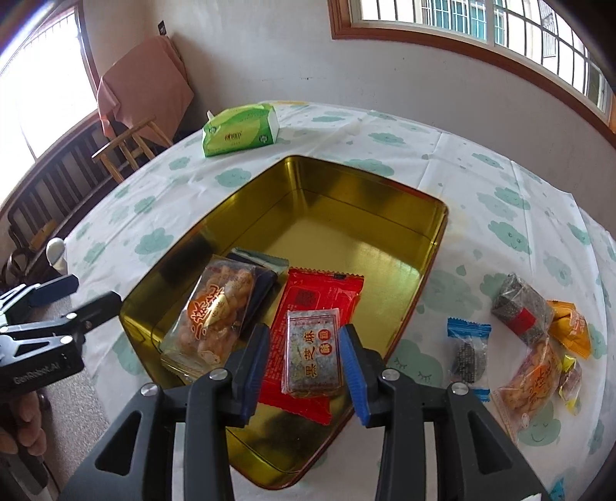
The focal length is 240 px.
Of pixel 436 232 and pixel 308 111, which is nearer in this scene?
pixel 436 232

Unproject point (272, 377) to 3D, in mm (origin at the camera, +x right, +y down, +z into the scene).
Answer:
(-20, 72, 141)

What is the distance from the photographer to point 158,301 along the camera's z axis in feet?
0.582

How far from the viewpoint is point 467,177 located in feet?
0.902

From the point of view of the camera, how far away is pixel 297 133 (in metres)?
0.397

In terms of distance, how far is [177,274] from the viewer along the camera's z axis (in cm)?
18.7

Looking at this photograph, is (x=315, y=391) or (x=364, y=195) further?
(x=364, y=195)

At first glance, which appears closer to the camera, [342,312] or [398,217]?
[342,312]

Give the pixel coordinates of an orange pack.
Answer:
[567,320]

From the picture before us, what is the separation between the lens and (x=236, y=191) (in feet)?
0.677

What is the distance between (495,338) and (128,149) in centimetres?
138.0

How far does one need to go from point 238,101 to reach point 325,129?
155.3 centimetres

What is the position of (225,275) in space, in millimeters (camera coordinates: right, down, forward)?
(-58, 7, 169)

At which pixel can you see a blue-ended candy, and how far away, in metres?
[468,346], 0.131 metres

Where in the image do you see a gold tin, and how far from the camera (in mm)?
(347, 192), 237 mm

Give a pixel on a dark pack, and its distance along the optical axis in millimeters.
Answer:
(265, 285), 184 millimeters

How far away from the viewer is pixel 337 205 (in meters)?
0.252

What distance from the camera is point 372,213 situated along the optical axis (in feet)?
0.781

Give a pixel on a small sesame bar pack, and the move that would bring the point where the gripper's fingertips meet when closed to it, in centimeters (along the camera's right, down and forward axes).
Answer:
[312,354], offset (0.4, 1.2, -0.4)

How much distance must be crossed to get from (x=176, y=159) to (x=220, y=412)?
0.512m

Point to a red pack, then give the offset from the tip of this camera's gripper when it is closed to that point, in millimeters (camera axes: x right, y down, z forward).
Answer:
[320,293], offset (11, -17, 47)

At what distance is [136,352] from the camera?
12.1 centimetres

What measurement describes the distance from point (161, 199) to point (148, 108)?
77.32 inches
